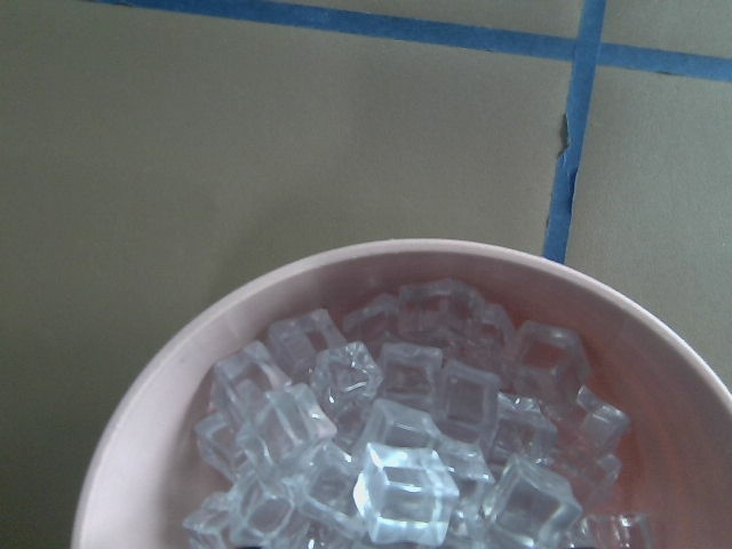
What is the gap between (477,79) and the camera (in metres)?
0.239

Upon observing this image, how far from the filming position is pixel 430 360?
19.2 cm

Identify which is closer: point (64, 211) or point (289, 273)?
point (289, 273)

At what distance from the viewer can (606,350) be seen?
0.585 ft

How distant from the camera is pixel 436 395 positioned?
0.189 metres

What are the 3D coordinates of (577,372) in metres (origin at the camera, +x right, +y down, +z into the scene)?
(0.076, 0.036, 0.192)

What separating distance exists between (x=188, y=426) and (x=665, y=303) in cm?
20.7

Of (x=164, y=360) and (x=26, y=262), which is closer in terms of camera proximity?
(x=164, y=360)

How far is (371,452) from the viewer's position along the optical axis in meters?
0.163

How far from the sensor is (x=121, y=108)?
248mm

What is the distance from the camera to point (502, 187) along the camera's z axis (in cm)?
23.9

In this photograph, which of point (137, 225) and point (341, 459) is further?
point (137, 225)

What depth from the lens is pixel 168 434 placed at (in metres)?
0.180

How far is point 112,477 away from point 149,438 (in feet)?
0.054

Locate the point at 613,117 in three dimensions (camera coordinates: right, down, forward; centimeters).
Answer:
(11.0, -6.9, 23.6)

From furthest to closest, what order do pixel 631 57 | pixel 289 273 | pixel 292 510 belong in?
pixel 631 57, pixel 292 510, pixel 289 273

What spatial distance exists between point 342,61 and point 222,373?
14.9 cm

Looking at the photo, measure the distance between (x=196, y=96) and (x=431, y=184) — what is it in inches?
4.60

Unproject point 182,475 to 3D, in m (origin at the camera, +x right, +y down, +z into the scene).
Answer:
(-0.069, 0.075, 0.196)

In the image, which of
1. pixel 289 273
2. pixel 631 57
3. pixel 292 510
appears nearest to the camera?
pixel 289 273

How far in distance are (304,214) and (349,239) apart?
0.078 ft

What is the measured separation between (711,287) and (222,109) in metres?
0.236

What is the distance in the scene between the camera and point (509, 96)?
0.780ft
